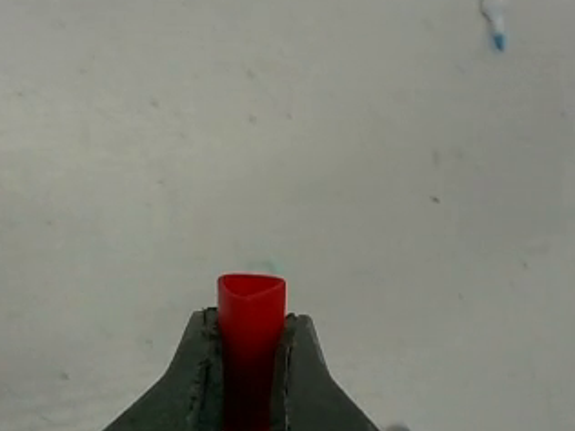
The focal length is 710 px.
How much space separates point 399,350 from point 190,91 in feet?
0.480

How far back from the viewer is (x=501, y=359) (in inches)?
13.70

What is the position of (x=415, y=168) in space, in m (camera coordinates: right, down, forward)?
(0.060, -0.022, 0.332)

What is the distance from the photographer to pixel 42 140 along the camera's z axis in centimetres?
25.6

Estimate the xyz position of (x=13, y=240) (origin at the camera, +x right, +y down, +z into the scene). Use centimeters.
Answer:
(-9.5, 0.9, 24.9)

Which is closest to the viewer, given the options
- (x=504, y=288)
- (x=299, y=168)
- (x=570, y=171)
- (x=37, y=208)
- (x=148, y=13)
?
(x=37, y=208)

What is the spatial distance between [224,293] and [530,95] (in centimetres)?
29.0

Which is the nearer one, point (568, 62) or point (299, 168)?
point (299, 168)

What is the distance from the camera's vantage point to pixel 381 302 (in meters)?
0.318

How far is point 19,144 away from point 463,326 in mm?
213

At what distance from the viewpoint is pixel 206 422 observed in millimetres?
91

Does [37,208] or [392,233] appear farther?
[392,233]

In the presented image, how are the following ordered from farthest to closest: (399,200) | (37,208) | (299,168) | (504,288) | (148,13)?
(504,288), (399,200), (299,168), (148,13), (37,208)

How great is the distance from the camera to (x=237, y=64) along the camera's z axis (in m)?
0.294

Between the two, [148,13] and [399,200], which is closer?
[148,13]

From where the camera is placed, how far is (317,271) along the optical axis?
0.304m

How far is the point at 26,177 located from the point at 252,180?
8.7 cm

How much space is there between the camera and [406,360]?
0.322m

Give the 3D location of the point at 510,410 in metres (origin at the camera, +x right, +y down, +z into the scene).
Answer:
(0.111, 0.096, 0.348)

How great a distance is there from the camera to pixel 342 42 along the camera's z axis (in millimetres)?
318

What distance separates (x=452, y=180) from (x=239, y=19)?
0.128 meters

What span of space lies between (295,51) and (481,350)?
6.60 inches

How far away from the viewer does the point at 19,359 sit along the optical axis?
24.7 cm
